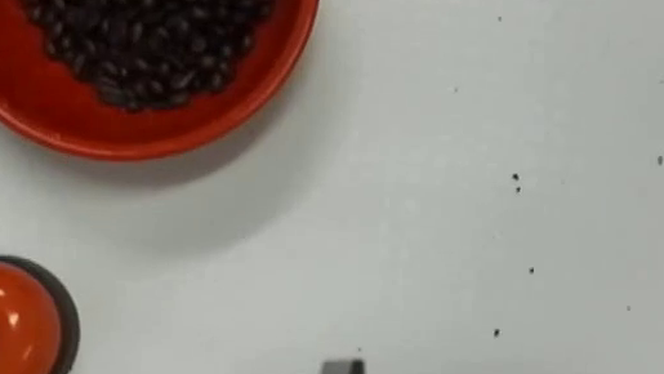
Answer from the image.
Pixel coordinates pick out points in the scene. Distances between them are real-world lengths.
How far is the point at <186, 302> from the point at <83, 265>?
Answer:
Best guess: 5.1 cm.
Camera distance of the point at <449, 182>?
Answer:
The point at <449, 182> sits about 45.3 cm away.
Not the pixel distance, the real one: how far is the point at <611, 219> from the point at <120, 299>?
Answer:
About 23.6 cm apart.
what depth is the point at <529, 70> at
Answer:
It's 45.8 cm away.
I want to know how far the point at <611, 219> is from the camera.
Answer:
Depth: 44.4 cm.
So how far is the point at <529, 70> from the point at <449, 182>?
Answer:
6.7 cm
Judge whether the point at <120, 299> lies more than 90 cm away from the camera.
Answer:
No
